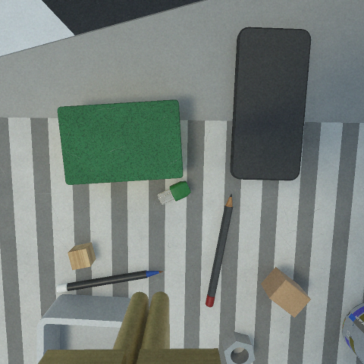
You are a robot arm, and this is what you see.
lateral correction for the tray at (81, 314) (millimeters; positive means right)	-92
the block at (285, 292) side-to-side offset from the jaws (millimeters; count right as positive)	+117
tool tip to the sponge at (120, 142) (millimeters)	199
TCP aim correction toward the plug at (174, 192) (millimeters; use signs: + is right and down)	[+3, -17]
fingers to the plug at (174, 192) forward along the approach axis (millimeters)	212
